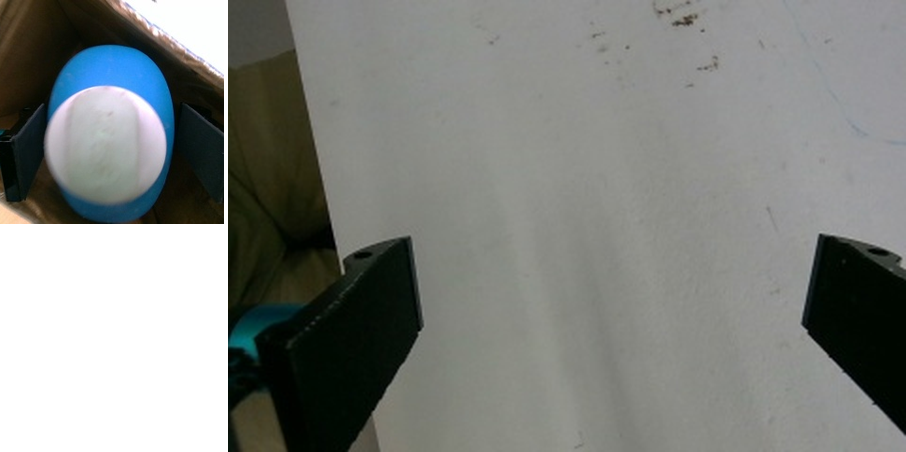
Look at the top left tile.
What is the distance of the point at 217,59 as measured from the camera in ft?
0.789

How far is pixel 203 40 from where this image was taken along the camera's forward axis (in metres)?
0.238

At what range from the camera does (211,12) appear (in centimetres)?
23.5

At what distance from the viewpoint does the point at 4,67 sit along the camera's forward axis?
0.100 meters

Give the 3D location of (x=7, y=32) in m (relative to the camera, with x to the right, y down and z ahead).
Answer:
(-0.046, -0.036, 0.086)

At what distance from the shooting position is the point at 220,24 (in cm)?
23.6

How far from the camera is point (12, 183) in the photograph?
0.072 meters

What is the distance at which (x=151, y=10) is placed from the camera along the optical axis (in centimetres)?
23.6

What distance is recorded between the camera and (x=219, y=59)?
24.0cm

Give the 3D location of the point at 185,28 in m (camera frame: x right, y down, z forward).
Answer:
(0.082, -0.095, 0.237)

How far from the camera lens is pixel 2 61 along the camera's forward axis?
0.312 ft
